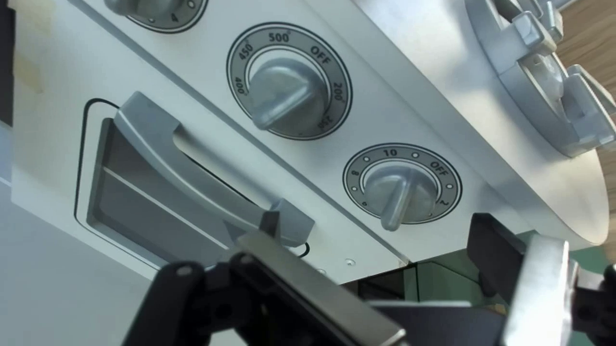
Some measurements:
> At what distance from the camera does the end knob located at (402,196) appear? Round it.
Around 17 centimetres.
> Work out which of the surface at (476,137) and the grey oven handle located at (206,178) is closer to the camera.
The surface at (476,137).
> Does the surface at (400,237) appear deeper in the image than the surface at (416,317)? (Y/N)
Y.
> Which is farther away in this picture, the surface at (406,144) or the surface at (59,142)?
The surface at (59,142).
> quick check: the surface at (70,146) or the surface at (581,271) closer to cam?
The surface at (581,271).
